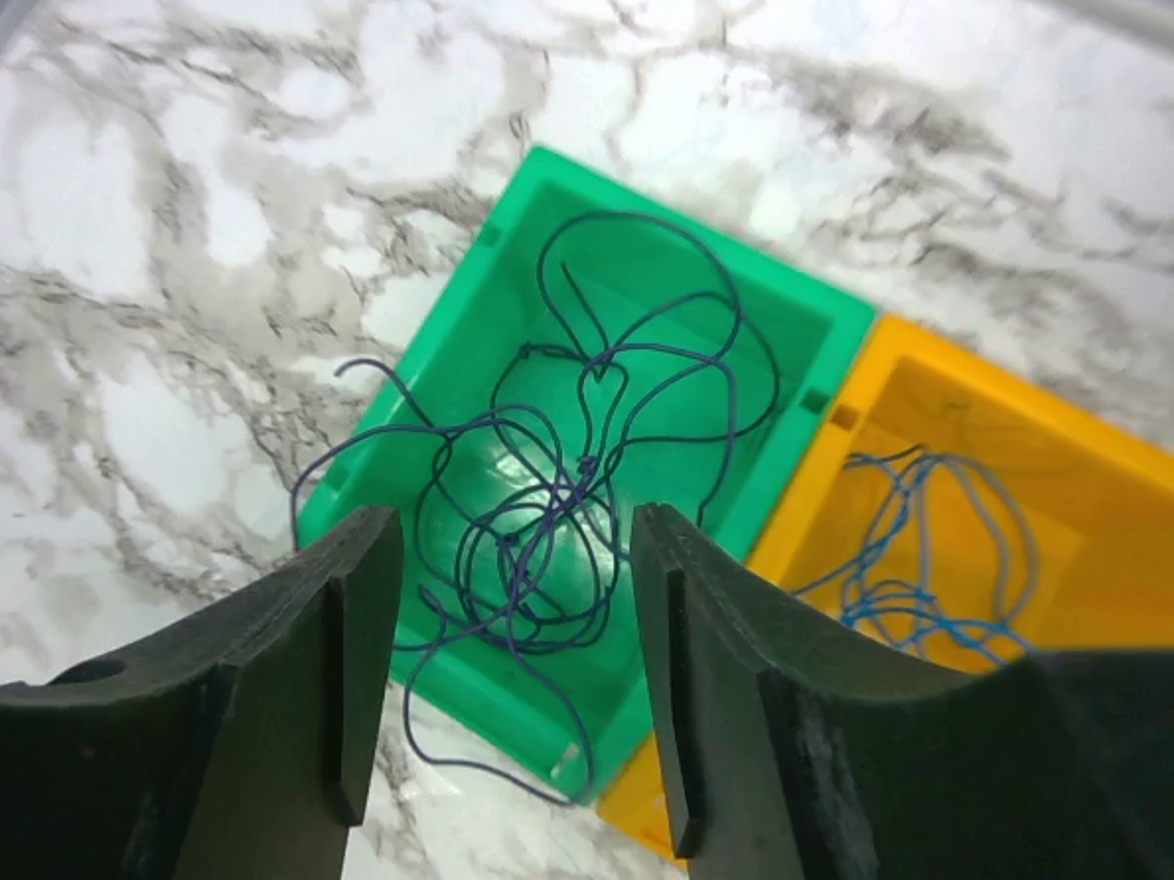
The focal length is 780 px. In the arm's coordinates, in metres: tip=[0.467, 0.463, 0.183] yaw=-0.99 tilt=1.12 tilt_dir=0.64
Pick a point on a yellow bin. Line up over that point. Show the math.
Yellow bin: pixel (1092, 488)
Spot straight below the gripper: (578, 565)
Offset right in the picture ≈ 0.160 m
Offset up in the picture ≈ 0.017 m
Picture right, in the arm's axes = (cos(yaw), sin(yaw)) = (cos(-0.99), sin(-0.99)) = (0.549, -0.836)
Picture up, in the arm's axes = (-sin(yaw), cos(yaw)) = (0.836, 0.549)
Move = offset right × picture right + offset up × picture up = 0.160 × (0.549, -0.836) + 0.017 × (0.836, 0.549) = (0.102, -0.124) m
Goal = tip + move = (0.467, 0.463) + (0.102, -0.124) = (0.569, 0.339) m
Length of the move = √(0.102² + (-0.124)²) = 0.161 m
Lined up before the move (within 0.02 m)? 0.161 ≥ 0.02, so no
